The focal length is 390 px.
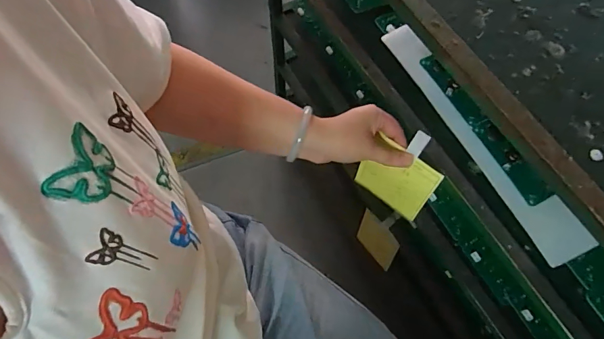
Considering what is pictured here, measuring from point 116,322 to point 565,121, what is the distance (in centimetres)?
37.6

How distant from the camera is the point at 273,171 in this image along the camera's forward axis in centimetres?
112.1

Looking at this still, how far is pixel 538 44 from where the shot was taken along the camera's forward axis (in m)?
0.38

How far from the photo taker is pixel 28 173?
7.05 inches

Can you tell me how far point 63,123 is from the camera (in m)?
0.19

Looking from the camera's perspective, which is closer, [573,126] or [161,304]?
[161,304]

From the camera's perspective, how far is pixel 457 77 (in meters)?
0.37

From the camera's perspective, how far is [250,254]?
470 mm

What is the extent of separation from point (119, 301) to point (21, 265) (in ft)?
0.17

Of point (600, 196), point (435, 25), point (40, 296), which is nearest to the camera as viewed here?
point (40, 296)

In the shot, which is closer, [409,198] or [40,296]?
[40,296]

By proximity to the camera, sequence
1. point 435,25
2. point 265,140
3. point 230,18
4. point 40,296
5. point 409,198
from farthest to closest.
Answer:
1. point 230,18
2. point 409,198
3. point 265,140
4. point 435,25
5. point 40,296

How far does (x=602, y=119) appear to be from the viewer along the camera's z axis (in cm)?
34.7

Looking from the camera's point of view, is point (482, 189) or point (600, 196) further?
point (482, 189)

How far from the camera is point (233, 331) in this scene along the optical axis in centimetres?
37.9

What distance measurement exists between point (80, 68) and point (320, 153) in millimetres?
264

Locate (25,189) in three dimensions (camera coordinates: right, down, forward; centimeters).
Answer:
(-12.6, 0.9, 17.9)

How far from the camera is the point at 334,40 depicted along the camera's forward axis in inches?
26.95

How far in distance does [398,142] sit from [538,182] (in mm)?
150

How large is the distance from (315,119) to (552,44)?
243 millimetres

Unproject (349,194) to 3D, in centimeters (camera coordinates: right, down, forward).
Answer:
(13.1, 6.8, 108.0)

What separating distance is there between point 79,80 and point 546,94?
0.37m

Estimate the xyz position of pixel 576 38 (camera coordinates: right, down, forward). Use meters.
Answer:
(0.272, -0.130, 0.388)
